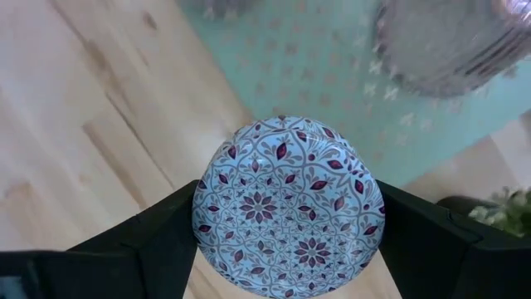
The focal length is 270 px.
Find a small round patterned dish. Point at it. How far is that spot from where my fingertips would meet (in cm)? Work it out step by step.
Where the fingertips would meet: at (290, 194), depth ≈ 10.9 cm
Small round patterned dish: at (288, 219), depth ≈ 8.2 cm
Forward = object depth − fingertip depth = 8.2 − 10.9 = -2.7 cm
Right of the fingertips ≈ -0.3 cm
Down from the fingertips ≈ 0.3 cm
Straight-line distance = √(forward² + right² + down²) = √((-2.7)² + (-0.3)² + 0.3²) = 2.7 cm
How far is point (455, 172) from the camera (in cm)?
27.9
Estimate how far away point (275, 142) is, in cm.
7.7
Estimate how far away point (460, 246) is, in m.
0.06
